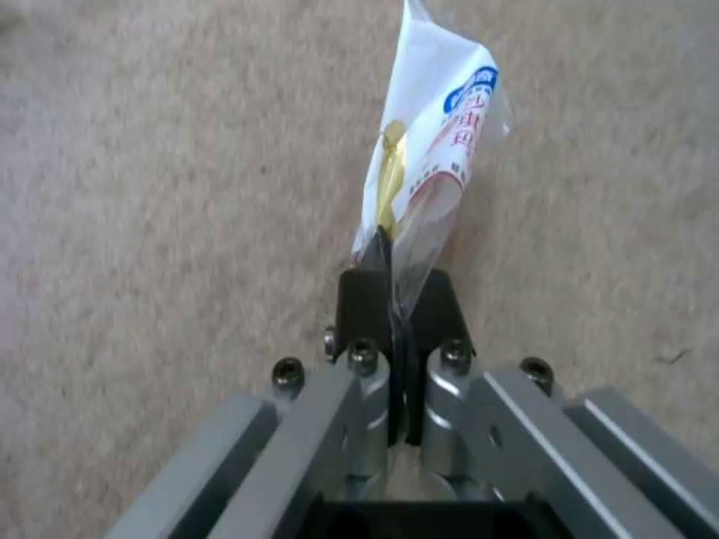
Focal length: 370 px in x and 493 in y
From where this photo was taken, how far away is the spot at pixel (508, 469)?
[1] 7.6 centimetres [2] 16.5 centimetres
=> 1
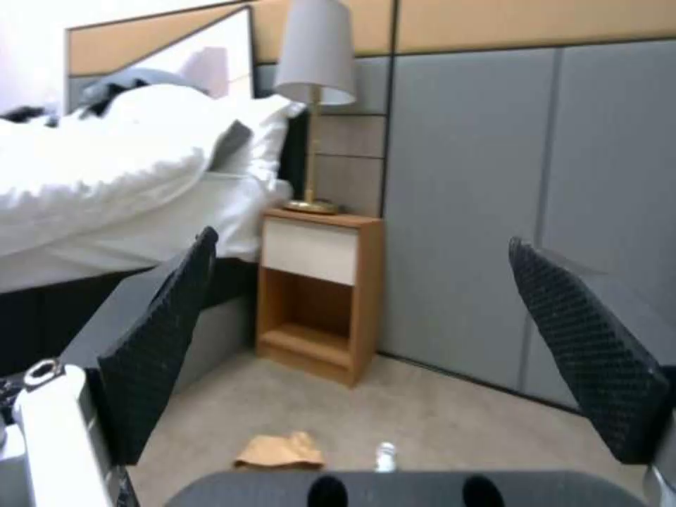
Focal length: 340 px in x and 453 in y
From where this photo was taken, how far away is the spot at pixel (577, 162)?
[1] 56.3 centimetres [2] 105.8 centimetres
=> 2
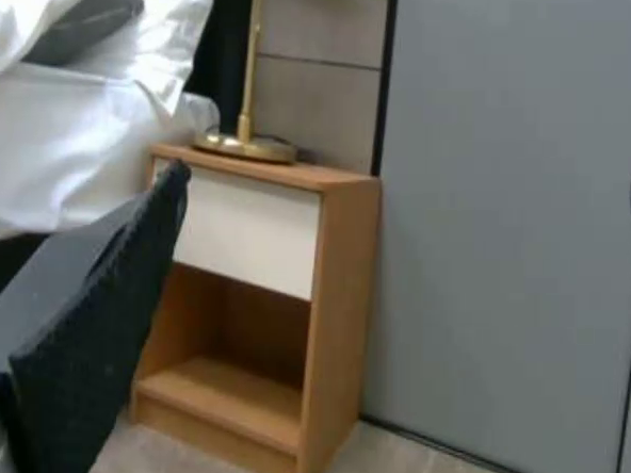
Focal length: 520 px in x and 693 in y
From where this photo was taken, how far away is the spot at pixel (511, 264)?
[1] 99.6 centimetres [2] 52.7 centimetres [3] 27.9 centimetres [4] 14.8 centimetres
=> 1
